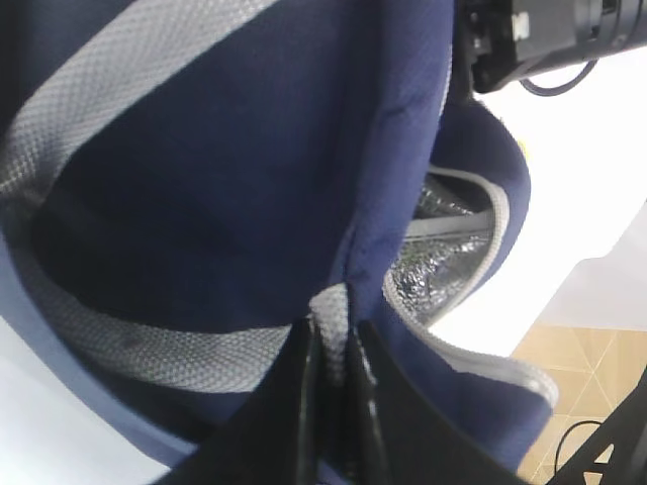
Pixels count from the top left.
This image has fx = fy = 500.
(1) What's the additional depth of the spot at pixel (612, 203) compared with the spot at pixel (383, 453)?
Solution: Just about 43.2 cm.
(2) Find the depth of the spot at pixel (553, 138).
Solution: Estimated at 45.3 cm.
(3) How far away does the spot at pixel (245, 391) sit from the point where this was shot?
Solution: The camera is 14.0 cm from the spot at pixel (245, 391).
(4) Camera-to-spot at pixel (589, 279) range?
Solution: Approximately 125.3 cm.
